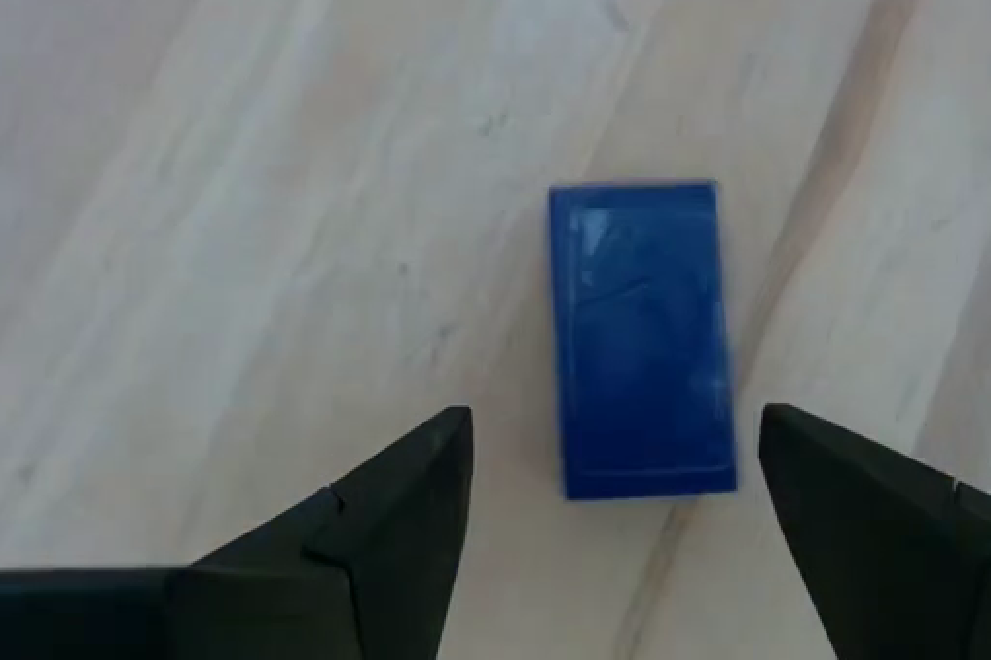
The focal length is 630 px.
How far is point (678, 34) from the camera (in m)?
0.148
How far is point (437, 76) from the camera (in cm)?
14.1
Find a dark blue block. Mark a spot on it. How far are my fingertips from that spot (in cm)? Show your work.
Where the fingertips would meet: at (615, 427), depth ≈ 11.0 cm
Dark blue block: at (635, 240), depth ≈ 12.5 cm
Forward = object depth − fingertip depth = 12.5 − 11.0 = 1.5 cm
Right of the fingertips ≈ 0.6 cm
Down from the fingertips ≈ -3.4 cm
Total distance = √(forward² + right² + down²) = √(1.5² + 0.6² + (-3.4)²) = 3.8 cm
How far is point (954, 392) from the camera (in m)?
0.147
